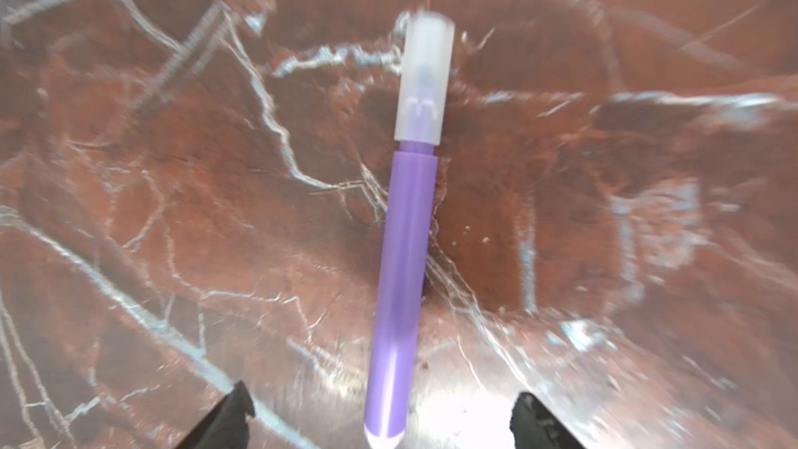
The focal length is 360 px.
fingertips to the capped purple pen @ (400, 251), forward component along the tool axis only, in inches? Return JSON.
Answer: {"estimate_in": 1.5}
